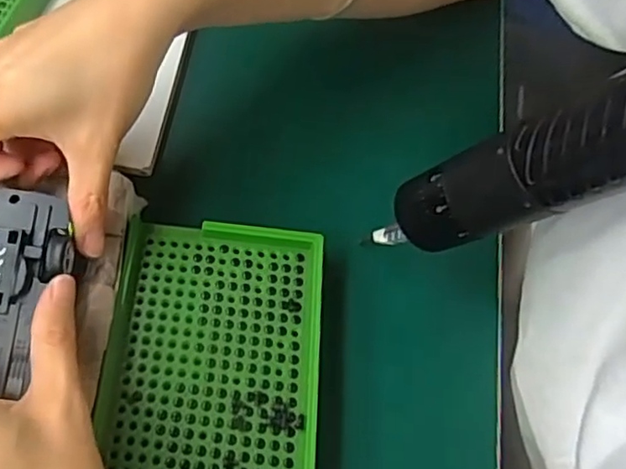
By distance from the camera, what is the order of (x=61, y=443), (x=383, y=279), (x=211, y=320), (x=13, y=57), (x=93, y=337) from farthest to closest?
(x=383, y=279) → (x=211, y=320) → (x=93, y=337) → (x=13, y=57) → (x=61, y=443)

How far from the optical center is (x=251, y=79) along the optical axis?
343 mm

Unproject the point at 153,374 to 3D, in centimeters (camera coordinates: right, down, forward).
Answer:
(-7.0, 6.1, 28.0)

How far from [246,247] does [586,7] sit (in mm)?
179

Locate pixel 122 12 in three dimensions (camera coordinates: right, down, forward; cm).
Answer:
(-7.3, -8.5, 23.3)

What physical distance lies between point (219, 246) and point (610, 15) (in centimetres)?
19.3

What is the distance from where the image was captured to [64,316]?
23.1 cm

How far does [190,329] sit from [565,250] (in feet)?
0.52

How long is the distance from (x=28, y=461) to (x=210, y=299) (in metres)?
0.12

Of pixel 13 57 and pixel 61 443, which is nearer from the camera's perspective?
pixel 61 443

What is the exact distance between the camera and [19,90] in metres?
0.23

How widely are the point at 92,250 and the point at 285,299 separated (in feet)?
0.30

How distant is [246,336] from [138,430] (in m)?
0.06

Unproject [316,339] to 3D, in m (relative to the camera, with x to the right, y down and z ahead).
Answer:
(0.000, 0.046, 0.300)

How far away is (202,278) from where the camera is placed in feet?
0.98

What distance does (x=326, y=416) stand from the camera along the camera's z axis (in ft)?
1.01

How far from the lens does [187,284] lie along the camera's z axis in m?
0.30

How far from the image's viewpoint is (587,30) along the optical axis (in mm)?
300

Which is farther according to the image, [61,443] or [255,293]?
[255,293]

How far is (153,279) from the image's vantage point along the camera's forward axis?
297 mm

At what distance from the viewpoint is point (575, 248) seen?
277 millimetres

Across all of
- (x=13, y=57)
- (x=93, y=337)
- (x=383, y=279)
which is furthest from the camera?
(x=383, y=279)

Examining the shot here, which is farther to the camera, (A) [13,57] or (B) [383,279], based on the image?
(B) [383,279]
